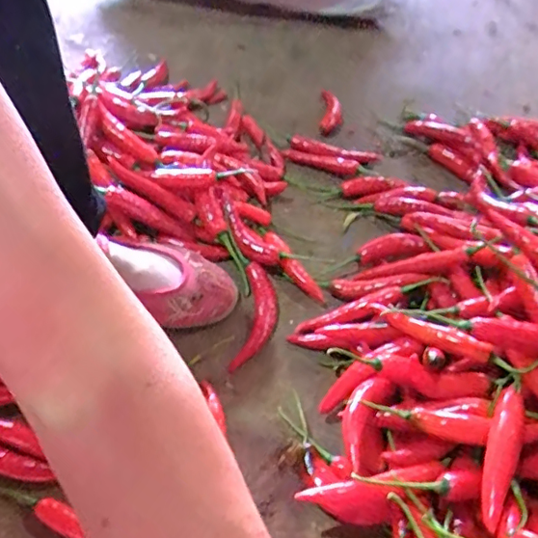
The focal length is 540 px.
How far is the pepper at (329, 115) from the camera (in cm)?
79.1
